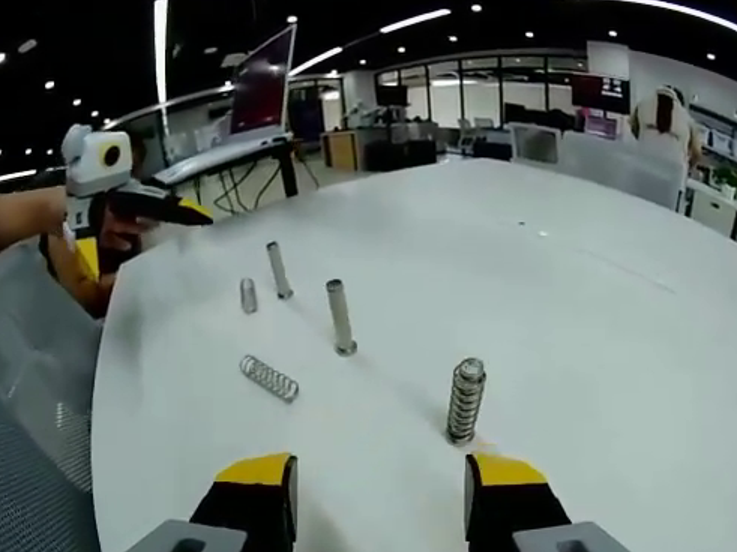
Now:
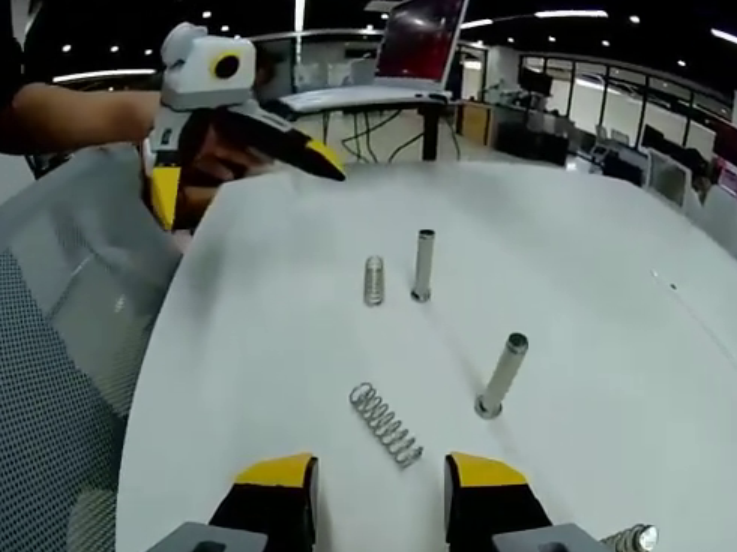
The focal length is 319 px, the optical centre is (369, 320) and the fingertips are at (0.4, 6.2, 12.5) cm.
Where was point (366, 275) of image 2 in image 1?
[242, 293]
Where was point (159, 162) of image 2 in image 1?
[79, 237]
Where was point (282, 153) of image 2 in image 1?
[163, 215]
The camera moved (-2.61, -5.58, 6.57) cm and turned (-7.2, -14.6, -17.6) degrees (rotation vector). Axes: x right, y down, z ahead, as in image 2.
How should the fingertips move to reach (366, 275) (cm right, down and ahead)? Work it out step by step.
Match in image 1: (242, 293)
Lens distortion: too large to triangulate
Depth ≈ 26.5 cm
Right of the camera = (x - centre x) × depth / focal length = (366 - 369) × 26.5 / 319 = -0.2 cm
Down from the camera = (y - centre y) × depth / focal length = (275 - 320) × 26.5 / 319 = -3.7 cm
Offset = (right, down, depth) - fingertips = (-0.2, -3.7, 26.5) - (0.4, 6.2, 12.5) = (-0.6, -9.9, 14.0) cm
Between the fingers? no
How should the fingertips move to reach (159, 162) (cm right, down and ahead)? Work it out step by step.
Match in image 1: (79, 237)
Lens distortion: too large to triangulate
Depth ≈ 16.1 cm
Right of the camera ≈ -14.1 cm
Down from the camera ≈ -10.6 cm
Offset = (right, down, depth) - fingertips = (-14.1, -10.6, 16.1) - (0.4, 6.2, 12.5) = (-14.5, -16.8, 3.6) cm
Between the fingers? no
